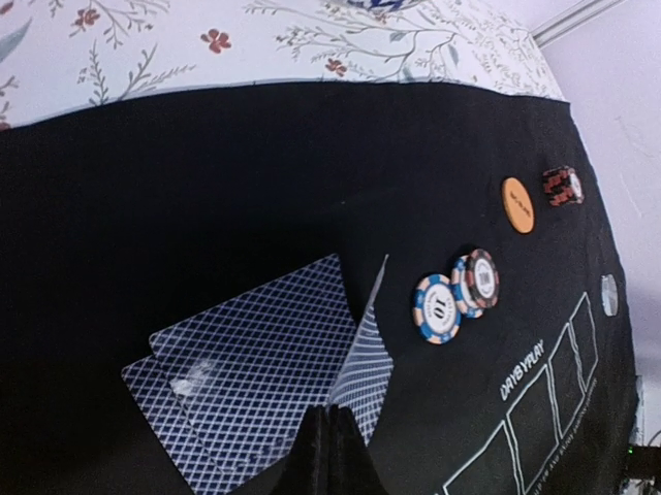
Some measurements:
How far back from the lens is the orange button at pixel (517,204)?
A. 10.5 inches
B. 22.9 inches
A
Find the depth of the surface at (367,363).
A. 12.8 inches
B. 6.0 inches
B
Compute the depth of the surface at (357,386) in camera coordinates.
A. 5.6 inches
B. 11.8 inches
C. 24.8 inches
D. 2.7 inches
A
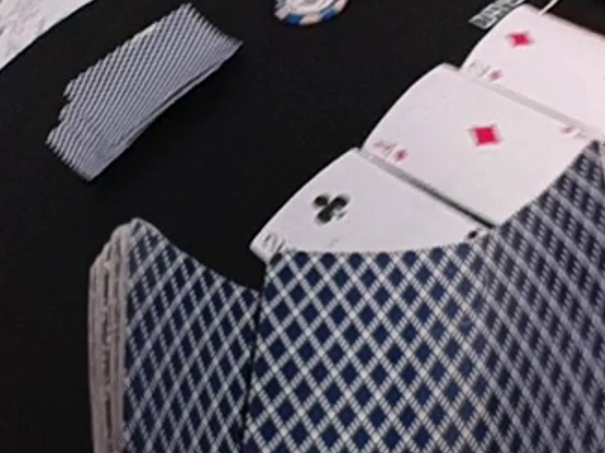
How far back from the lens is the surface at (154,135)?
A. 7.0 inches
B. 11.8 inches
B
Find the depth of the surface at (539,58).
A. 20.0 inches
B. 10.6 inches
B
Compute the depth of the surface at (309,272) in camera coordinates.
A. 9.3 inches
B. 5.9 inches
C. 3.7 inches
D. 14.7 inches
C
